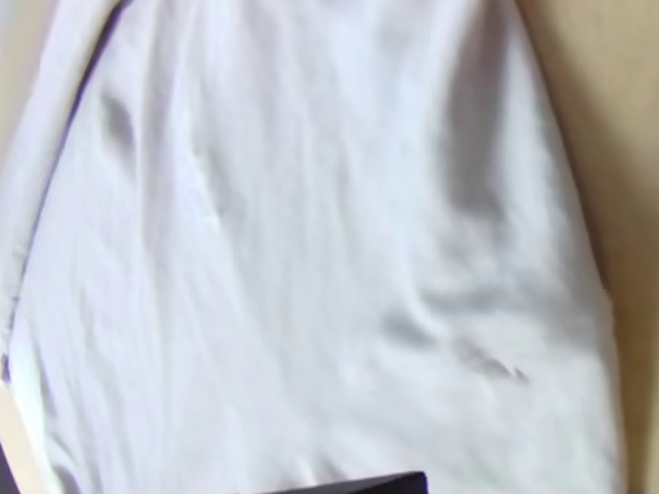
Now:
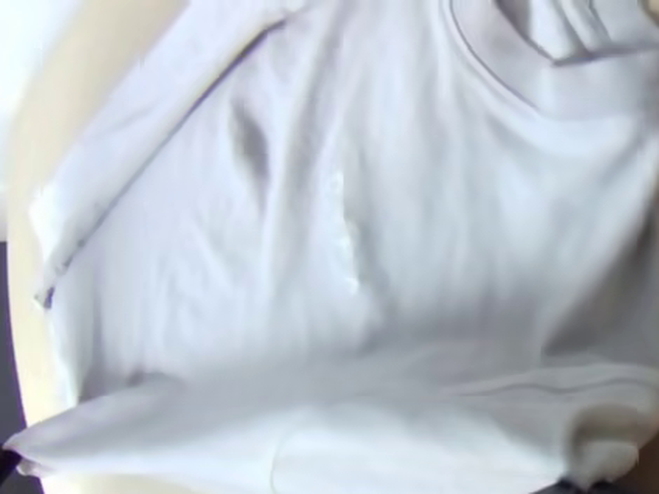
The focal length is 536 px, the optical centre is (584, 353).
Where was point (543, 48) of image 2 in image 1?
out of view
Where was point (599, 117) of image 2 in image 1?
out of view
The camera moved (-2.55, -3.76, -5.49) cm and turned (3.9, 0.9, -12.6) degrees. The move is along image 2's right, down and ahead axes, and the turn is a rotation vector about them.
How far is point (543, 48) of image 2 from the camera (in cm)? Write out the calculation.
Match in image 1: out of view, so can't triangulate
Depth by eye ≈ 17.2 cm
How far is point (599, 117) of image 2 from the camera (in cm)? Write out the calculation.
Match in image 1: out of view, so can't triangulate
Depth by eye ≈ 16.9 cm
